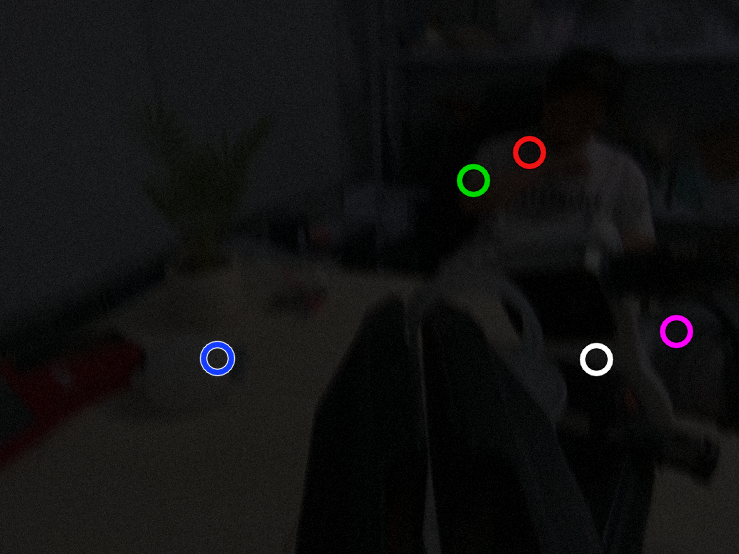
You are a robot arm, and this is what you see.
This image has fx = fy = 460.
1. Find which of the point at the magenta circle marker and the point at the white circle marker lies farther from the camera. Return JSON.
{"result": "point at the magenta circle marker"}
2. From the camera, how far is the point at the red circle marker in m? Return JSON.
{"result_m": 1.170}
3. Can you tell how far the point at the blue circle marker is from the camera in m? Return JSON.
{"result_m": 0.439}
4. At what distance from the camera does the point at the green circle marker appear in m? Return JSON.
{"result_m": 1.233}
